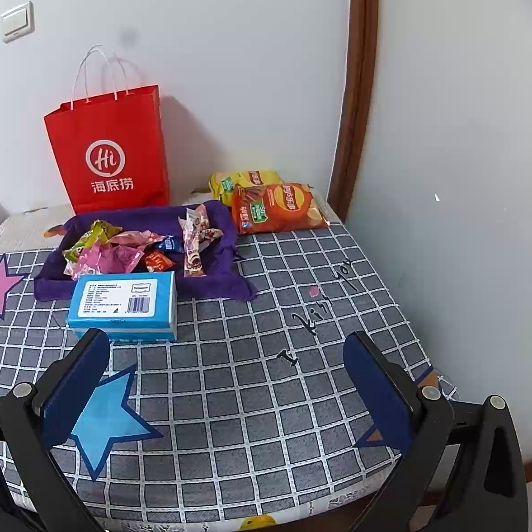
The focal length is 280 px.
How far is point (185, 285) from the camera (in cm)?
42.6
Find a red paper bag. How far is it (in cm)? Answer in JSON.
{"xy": [107, 141], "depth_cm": 47.0}
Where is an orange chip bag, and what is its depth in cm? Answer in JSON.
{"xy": [280, 206], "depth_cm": 54.6}
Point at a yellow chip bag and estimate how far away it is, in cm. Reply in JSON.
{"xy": [222, 184], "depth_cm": 60.4}
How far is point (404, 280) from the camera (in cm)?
55.0
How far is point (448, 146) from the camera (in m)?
0.357
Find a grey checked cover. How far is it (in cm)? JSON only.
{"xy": [260, 435], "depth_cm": 27.5}
